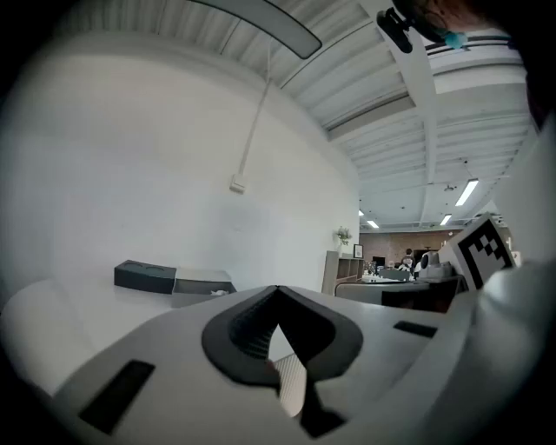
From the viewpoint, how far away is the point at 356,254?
165.4 centimetres

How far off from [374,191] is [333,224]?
7.667 feet

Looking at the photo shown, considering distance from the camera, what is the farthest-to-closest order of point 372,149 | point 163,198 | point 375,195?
point 375,195, point 372,149, point 163,198

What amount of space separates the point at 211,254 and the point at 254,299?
25.27 inches

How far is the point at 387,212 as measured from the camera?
3612 mm

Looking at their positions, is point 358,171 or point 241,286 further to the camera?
point 358,171

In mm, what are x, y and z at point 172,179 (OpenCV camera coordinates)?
(-513, -212, 522)

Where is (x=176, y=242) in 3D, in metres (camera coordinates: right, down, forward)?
(-0.478, 0.095, 0.529)

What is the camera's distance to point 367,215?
419.2 cm

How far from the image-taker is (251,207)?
78.5cm

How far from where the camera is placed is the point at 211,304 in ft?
0.22

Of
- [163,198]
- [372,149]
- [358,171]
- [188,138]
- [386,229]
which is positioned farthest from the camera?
[386,229]

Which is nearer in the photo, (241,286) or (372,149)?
(241,286)

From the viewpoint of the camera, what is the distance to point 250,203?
0.78m

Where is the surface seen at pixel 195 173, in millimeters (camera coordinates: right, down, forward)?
(-424, -258, 593)

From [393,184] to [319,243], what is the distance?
102.37 inches

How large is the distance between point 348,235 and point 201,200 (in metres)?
1.29

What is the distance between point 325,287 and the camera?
1.18 metres

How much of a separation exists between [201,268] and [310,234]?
0.86 meters

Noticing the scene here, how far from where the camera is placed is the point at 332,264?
118.2 centimetres

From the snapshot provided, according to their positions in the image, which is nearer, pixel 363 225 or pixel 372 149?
pixel 372 149

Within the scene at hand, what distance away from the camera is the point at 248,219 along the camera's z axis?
76.7cm

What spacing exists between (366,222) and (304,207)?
4497 mm
